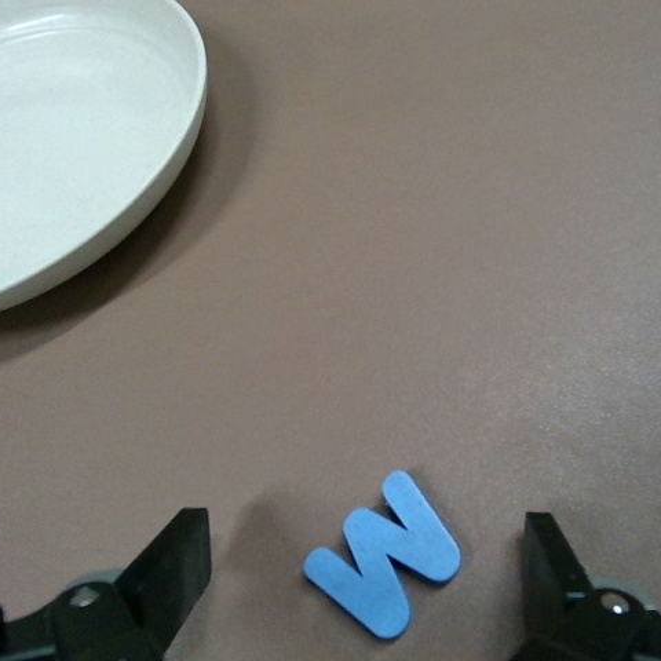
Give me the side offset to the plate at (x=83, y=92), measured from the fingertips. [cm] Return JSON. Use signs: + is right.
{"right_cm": -14.2}
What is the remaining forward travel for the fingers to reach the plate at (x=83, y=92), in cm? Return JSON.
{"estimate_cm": 10.4}
